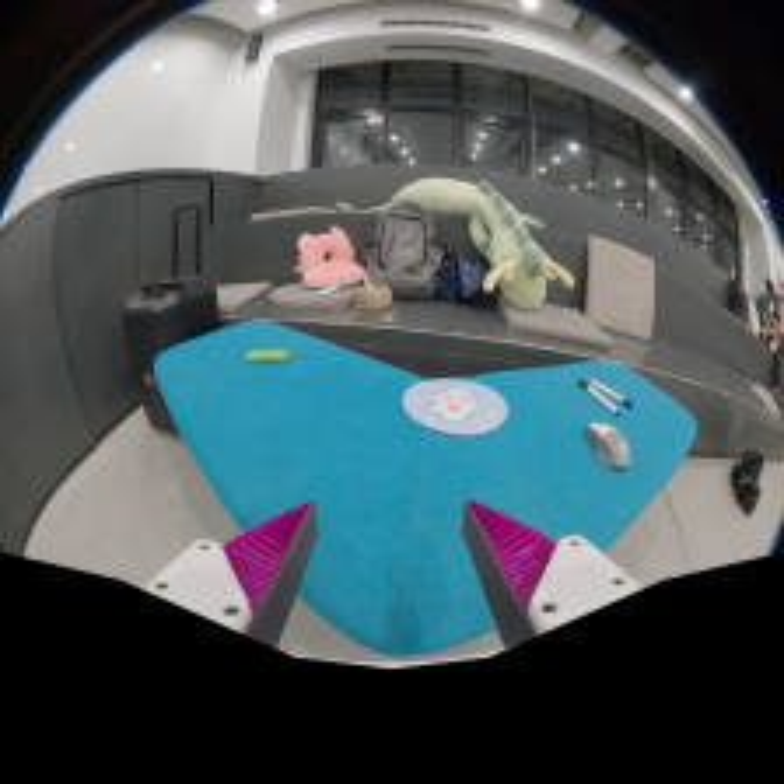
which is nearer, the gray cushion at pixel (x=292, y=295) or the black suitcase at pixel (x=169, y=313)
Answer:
black suitcase
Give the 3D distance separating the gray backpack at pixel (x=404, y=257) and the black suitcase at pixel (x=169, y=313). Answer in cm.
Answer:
95.5
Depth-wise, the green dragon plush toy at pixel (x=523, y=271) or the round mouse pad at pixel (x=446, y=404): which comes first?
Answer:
round mouse pad
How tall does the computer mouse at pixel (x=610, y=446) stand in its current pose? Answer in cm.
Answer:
3.8
